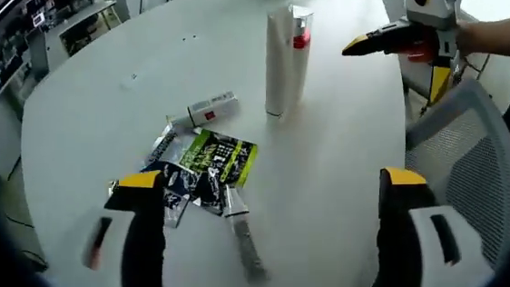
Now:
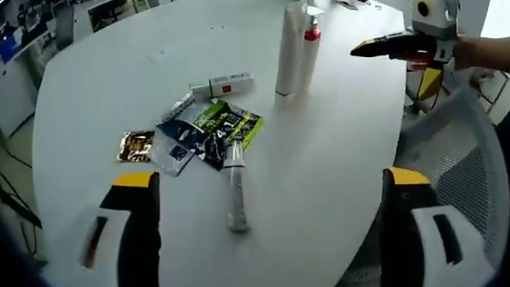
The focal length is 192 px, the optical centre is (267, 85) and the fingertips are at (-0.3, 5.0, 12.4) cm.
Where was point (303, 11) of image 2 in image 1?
[289, 15]
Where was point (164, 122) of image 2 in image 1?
[148, 165]
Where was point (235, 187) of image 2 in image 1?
[242, 236]
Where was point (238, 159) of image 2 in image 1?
[239, 204]
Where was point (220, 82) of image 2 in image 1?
[201, 108]
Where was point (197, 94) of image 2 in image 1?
[177, 127]
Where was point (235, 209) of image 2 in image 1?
[246, 258]
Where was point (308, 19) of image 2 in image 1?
[295, 23]
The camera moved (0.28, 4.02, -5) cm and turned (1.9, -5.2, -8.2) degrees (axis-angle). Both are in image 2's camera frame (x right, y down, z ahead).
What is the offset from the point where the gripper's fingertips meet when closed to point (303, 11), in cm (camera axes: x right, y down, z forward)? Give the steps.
Match in image 1: (289, 15)
Lens distortion: too large to triangulate
Depth by eye ~ 26.1 cm
Right of the camera ~ 5.2 cm
Down from the camera ~ -10.8 cm
Offset = (right, down, depth) - fingertips = (5.2, -10.8, 26.1) - (-0.3, 5.0, 12.4) = (5.5, -15.8, 13.7) cm
Would the fingertips close on that exact spot? no
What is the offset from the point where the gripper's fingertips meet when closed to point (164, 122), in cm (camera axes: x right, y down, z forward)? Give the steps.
Match in image 1: (148, 165)
Lens distortion: too large to triangulate
Depth by eye ~ 29.5 cm
Right of the camera ~ -17.9 cm
Down from the camera ~ 6.4 cm
Offset = (right, down, depth) - fingertips = (-17.9, 6.4, 29.5) - (-0.3, 5.0, 12.4) = (-17.6, 1.4, 17.1) cm
Would the fingertips close on that exact spot? no
